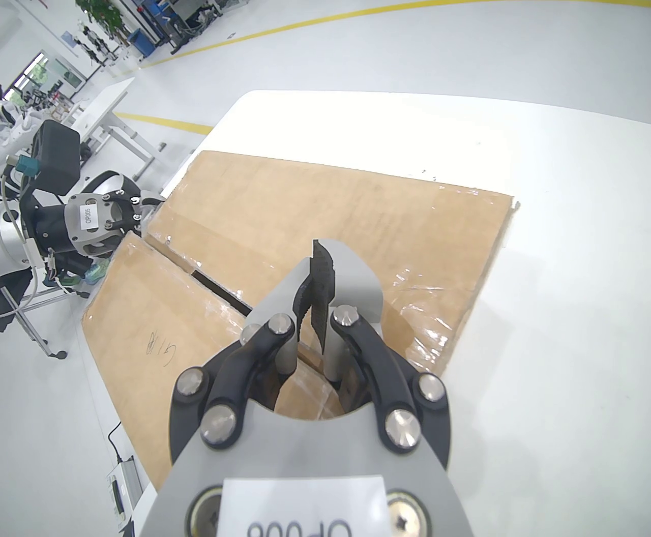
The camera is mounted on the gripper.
> What depth would a depth sensor at the camera report for the point at (551, 32)?
1.042 m.
> distance camera the point at (121, 410)
0.170 m.
> What's the distance to the point at (353, 137) from the camera position?
0.422 m.
> Find the depth of the point at (180, 139).
2.250 m.
> how far between the point at (180, 139) and the point at (121, 410)
2.672 m.
> What's nearer the camera in this picture, the point at (59, 298) or the point at (510, 87)?
The point at (510, 87).
> What is the true 3D distance from the point at (59, 298) to the point at (551, 32)?
3.581 m.
> Estimate the camera's range to the point at (189, 79).
2.946 m.
